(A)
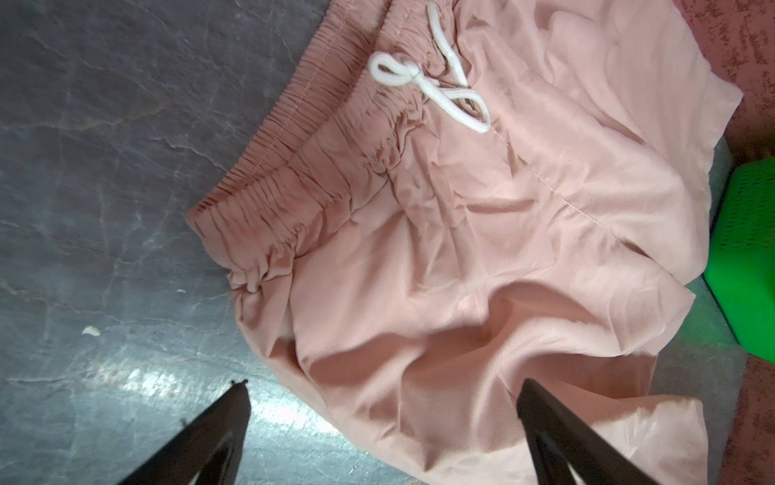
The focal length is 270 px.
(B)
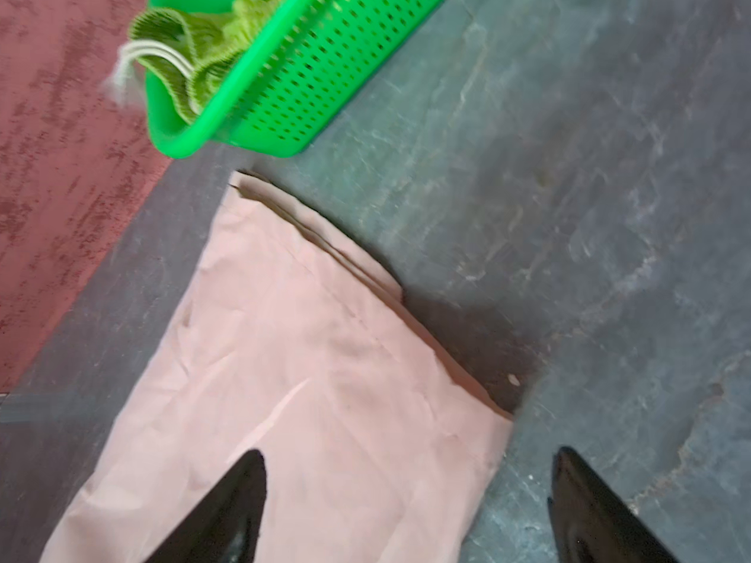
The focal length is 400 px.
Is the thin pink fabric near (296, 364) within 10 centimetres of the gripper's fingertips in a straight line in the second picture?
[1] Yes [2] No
2
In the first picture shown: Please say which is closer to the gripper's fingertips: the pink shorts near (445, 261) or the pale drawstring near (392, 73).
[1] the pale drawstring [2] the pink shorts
2
